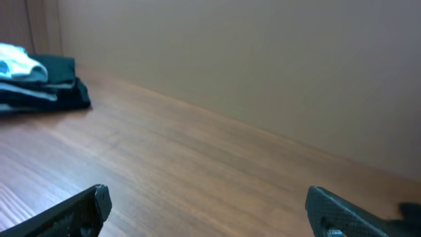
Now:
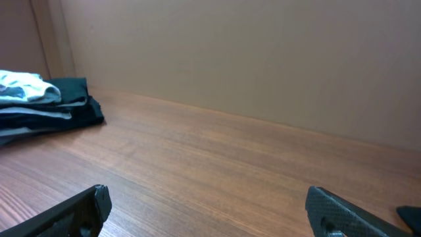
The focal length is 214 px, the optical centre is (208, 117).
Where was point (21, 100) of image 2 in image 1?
[4, 76]
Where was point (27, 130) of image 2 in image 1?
[9, 108]
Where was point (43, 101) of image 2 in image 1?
[28, 79]
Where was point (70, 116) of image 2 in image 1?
[55, 98]
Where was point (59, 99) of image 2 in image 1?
[45, 79]
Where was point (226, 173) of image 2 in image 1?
[207, 173]
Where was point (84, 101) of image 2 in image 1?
[72, 84]
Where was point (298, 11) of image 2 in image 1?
[294, 27]
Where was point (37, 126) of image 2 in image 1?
[19, 104]
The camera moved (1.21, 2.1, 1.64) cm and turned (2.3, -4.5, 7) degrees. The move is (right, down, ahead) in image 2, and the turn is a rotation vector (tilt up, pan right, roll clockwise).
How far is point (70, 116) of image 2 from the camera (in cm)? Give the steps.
Match in image 1: (55, 98)
Lens distortion: small
Corrected for the turn = (55, 98) rotated by (-2.3, 4.5, -7) degrees = (79, 124)
Shift in x = 79 - 70 = 9 px, too small to triangulate
Depth: about 53.5 cm
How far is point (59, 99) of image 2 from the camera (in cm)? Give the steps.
Match in image 1: (45, 79)
Lens distortion: small
Corrected for the turn = (45, 79) rotated by (-2.3, 4.5, -7) degrees = (68, 108)
Shift in x = 68 - 59 = 9 px, too small to triangulate
Depth: about 52.4 cm
